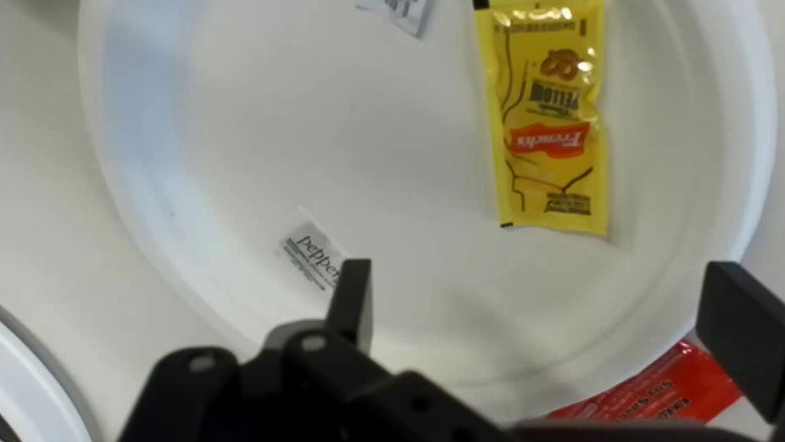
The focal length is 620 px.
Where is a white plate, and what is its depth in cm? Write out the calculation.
Location: (271, 104)
Edge pixels: (101, 160), (771, 160)
Size in the image = 771 - 101 = 670 px
Physical size ≈ 22.1 cm
Distance from the camera = focal length * physical size / size in the image = 620 * 22.1 / 670 = 20.5 cm
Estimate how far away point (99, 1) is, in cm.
19.7
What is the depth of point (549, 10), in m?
0.179
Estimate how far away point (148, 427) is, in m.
0.092
